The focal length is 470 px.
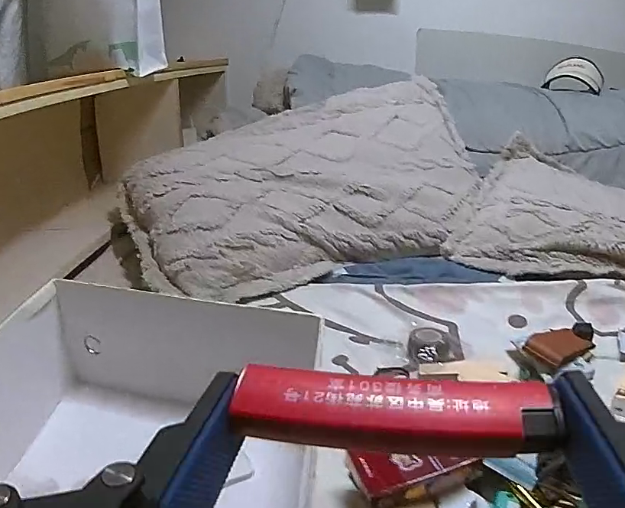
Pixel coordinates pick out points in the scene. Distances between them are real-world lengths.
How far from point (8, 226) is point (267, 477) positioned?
77.9cm

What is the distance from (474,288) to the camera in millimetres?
601

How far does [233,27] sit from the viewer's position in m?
1.283

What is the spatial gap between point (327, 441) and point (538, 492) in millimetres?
305

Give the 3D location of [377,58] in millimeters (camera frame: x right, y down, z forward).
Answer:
(171, -558, 1255)

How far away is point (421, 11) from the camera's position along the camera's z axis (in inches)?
46.31

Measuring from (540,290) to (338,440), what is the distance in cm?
56.9

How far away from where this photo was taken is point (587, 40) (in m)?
1.110

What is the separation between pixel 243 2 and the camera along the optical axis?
124.7cm

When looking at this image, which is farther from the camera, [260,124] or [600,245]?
[260,124]

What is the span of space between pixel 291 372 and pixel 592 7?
145.9 cm

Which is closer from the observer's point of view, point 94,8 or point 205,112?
point 94,8

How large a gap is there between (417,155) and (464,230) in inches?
7.42

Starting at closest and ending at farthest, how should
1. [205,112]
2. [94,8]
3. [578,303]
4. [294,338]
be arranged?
[294,338], [578,303], [94,8], [205,112]

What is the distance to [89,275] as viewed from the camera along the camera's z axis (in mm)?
710

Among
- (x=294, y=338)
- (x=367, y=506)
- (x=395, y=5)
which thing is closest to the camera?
(x=367, y=506)

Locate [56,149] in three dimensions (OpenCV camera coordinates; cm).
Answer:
(-60.4, -23.5, 96.0)

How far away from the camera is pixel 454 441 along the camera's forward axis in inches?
3.77

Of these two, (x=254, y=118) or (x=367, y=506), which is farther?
(x=254, y=118)

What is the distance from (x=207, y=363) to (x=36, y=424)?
181 millimetres

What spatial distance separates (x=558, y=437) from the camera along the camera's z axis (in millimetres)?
90

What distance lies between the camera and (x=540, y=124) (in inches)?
36.86

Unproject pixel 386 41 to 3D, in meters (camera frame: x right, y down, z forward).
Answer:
(0.194, -0.603, 1.231)
